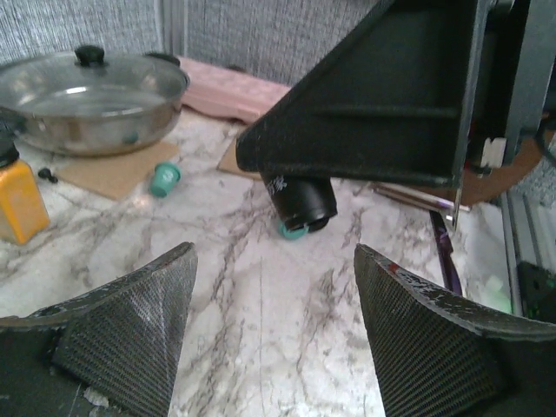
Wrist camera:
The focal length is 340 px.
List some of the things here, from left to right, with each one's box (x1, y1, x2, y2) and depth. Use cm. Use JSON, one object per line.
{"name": "yellow bottle", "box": [0, 137, 50, 245], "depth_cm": 34.4}
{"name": "silver pan", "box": [0, 45, 189, 156], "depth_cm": 56.2}
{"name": "teal cup", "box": [149, 162, 181, 198], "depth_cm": 44.6}
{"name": "metal rod", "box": [160, 0, 187, 56], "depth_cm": 72.0}
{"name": "pink tray", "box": [180, 57, 290, 124], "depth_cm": 60.7}
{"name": "black cup", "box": [261, 174, 337, 232], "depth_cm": 14.2}
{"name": "metal rod", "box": [500, 192, 524, 317], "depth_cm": 42.5}

